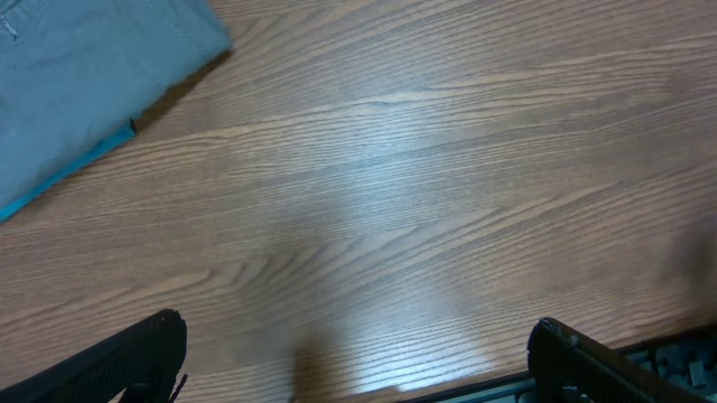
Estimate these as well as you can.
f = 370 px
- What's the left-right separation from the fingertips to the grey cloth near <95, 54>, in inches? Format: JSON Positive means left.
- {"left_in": 10.1}
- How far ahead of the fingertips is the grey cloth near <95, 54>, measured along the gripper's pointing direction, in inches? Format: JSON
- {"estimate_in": 12.0}
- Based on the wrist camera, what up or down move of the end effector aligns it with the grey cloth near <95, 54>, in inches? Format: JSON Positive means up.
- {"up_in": 1.9}
